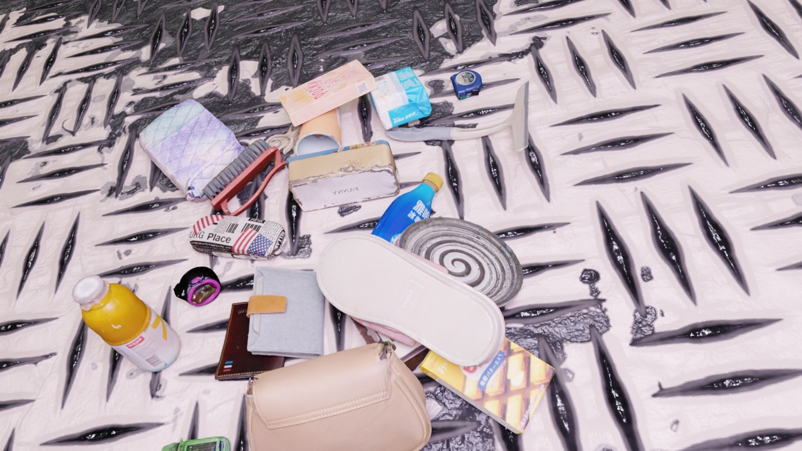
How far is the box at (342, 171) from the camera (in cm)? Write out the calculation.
Edge pixels: (289, 186), (396, 166)
Physical size ≈ 17.3 cm
Apparent size = sqrt((396 - 289)^2 + (186 - 166)^2) = 109 px
Focal length ≈ 570 px
Distance = focal length * physical size / apparent size = 570 * 17.3 / 109 = 90.5 cm
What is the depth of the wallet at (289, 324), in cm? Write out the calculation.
Edge pixels: (285, 268), (286, 357)
Physical size ≈ 12.2 cm
Apparent size = sqrt((286 - 285)^2 + (357 - 268)^2) = 89 px
Distance = focal length * physical size / apparent size = 570 * 12.2 / 89 = 78.1 cm
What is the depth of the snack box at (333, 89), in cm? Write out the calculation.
Edge pixels: (286, 111), (370, 72)
Physical size ≈ 16.0 cm
Apparent size = sqrt((370 - 286)^2 + (111 - 72)^2) = 93 px
Distance = focal length * physical size / apparent size = 570 * 16.0 / 93 = 98.1 cm
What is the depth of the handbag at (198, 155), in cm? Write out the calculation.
Edge pixels: (143, 130), (205, 198)
Physical size ≈ 16.5 cm
Apparent size = sqrt((205 - 143)^2 + (198 - 130)^2) = 92 px
Distance = focal length * physical size / apparent size = 570 * 16.5 / 92 = 102.2 cm
